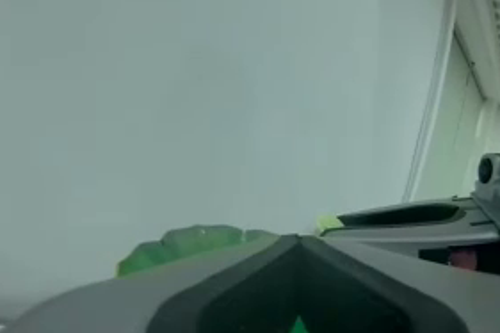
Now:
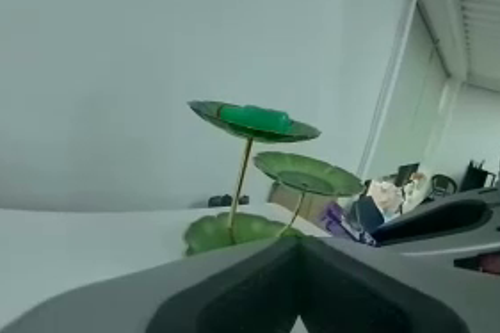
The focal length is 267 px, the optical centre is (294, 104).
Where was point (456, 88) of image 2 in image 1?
[492, 112]
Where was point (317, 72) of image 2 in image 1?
[350, 117]
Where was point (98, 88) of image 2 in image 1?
[59, 165]
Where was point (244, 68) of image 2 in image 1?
[257, 124]
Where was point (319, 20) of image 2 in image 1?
[350, 55]
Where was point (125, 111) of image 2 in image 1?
[97, 192]
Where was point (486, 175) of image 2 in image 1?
out of view
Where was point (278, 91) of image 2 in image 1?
[302, 147]
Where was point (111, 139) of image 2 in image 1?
[82, 227]
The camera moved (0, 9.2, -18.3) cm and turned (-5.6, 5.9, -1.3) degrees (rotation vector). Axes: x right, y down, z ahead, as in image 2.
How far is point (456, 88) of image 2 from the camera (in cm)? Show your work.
Match in image 1: (492, 112)
Lens distortion: too large to triangulate
Estimated depth ≈ 469.5 cm
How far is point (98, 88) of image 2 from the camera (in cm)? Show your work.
Match in image 1: (59, 165)
Lens distortion: too large to triangulate
Estimated depth ≈ 49.5 cm
